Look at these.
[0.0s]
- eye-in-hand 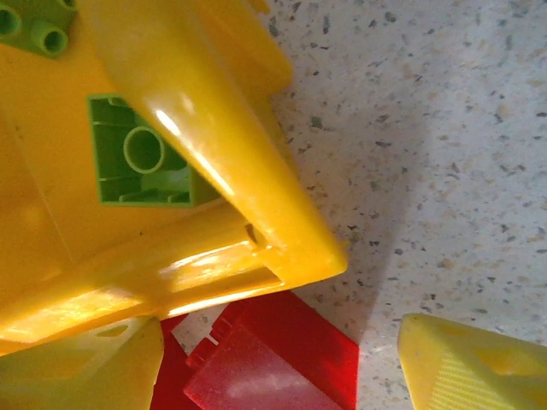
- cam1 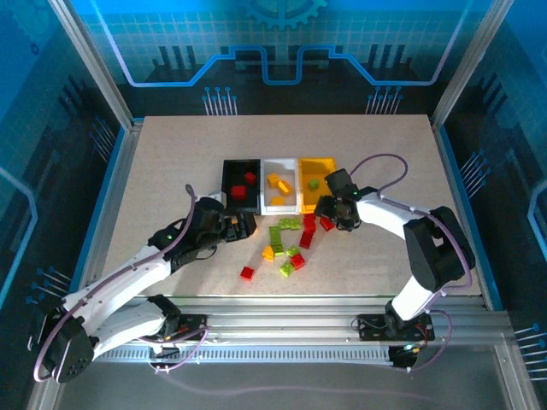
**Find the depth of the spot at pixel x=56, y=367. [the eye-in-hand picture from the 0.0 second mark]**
about 7.1 centimeters

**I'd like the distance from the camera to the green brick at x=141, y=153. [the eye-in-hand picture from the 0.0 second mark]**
about 9.6 centimeters

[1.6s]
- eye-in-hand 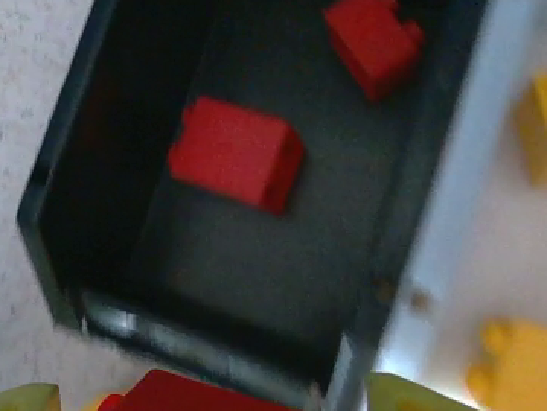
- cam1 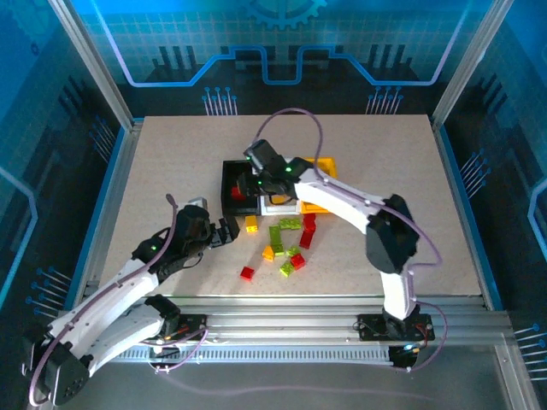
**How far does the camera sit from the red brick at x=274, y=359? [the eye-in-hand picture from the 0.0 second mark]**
about 8.6 centimeters

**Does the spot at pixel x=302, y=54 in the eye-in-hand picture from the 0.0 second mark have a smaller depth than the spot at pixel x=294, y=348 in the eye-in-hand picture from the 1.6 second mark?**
yes

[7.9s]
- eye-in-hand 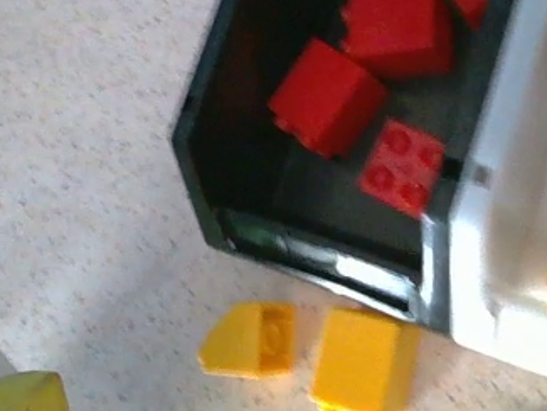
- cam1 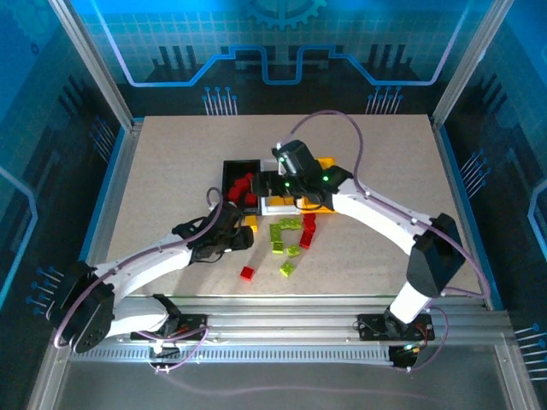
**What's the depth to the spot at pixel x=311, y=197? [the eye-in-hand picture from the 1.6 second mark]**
about 24.6 centimeters

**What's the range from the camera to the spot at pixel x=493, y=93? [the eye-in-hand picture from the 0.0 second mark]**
about 9.0 centimeters

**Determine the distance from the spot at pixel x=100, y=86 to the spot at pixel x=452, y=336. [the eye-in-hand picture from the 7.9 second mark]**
about 26.3 centimeters

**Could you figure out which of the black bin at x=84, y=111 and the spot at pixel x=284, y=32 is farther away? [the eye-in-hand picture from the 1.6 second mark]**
the spot at pixel x=284, y=32

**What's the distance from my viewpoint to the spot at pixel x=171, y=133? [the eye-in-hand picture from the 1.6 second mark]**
about 25.7 centimeters

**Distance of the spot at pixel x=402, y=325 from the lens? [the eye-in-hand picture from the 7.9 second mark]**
about 26.4 centimeters

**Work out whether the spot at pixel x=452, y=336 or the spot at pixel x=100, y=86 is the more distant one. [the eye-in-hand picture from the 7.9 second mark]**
the spot at pixel x=100, y=86

